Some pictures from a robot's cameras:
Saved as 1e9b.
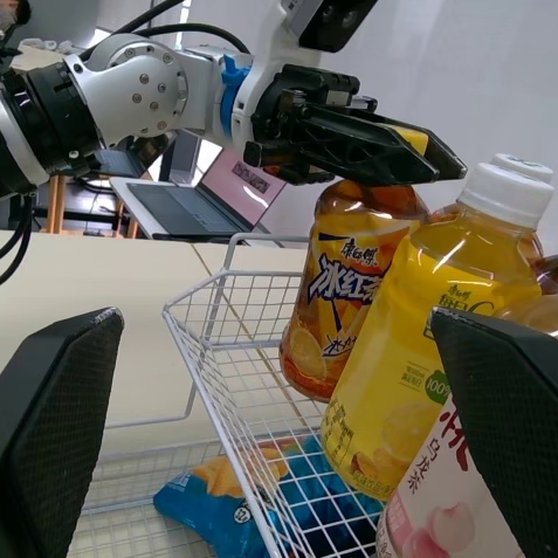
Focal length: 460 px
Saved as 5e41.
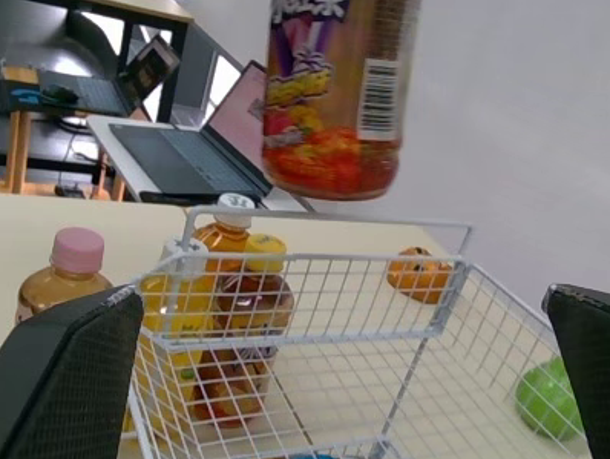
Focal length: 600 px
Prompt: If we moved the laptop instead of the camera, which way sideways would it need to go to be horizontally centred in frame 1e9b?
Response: right

